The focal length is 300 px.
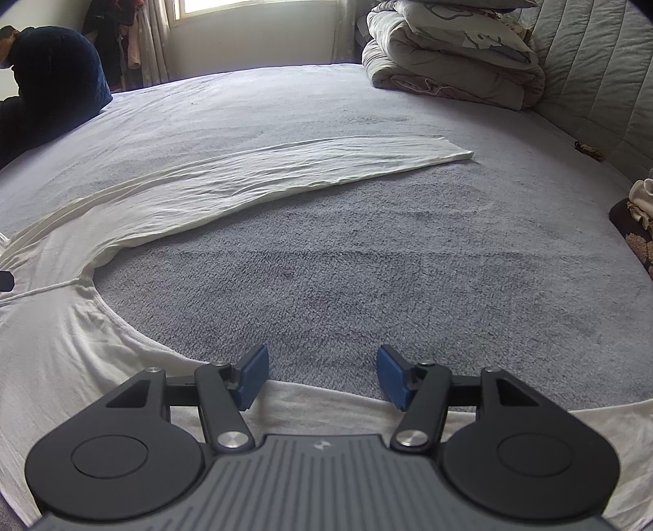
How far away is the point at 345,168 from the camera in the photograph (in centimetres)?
33.4

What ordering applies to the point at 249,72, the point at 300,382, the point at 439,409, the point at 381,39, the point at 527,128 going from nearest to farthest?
the point at 439,409
the point at 300,382
the point at 527,128
the point at 381,39
the point at 249,72

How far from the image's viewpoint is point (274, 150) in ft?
1.249

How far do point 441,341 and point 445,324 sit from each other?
0.54 inches

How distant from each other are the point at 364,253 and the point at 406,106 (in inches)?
20.36

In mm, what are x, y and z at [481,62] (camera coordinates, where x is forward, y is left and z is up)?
(612, -451, 608)

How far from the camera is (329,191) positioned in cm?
29.9

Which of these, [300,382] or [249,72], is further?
[249,72]

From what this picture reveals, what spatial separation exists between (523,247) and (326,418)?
0.748ft

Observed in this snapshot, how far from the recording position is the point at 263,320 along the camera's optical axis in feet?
0.608

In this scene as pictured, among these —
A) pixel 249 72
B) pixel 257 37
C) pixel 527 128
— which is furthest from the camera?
pixel 257 37

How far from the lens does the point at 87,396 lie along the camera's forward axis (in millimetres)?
136

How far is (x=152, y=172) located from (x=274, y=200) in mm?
214

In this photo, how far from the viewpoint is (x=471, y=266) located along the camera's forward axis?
217mm

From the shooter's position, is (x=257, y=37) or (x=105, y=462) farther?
(x=257, y=37)

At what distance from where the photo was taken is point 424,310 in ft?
0.621

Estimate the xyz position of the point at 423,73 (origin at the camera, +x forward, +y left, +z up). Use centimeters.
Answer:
(66.7, -27.8, 56.2)

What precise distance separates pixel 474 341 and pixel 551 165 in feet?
1.428

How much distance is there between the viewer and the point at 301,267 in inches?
8.61

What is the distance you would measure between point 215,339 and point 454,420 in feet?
0.463

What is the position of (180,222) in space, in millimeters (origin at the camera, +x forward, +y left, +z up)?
(265, 135, 52)

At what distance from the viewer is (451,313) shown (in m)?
0.187
